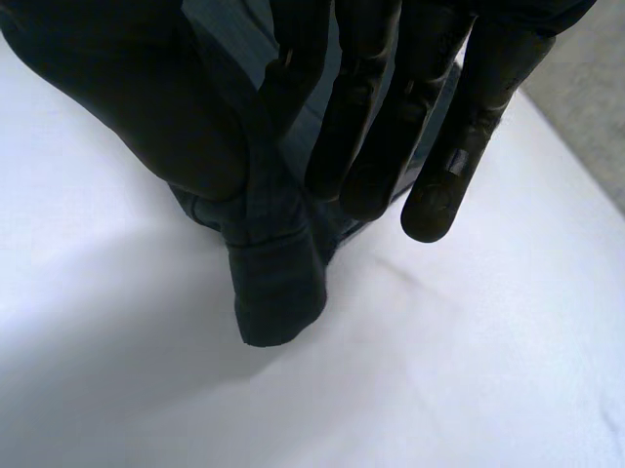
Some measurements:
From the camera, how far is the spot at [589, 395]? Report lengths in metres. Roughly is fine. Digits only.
0.30
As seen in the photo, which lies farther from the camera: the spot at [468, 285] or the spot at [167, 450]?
spot at [468, 285]
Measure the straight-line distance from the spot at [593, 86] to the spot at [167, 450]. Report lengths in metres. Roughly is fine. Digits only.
0.69
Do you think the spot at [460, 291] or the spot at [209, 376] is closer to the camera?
spot at [209, 376]
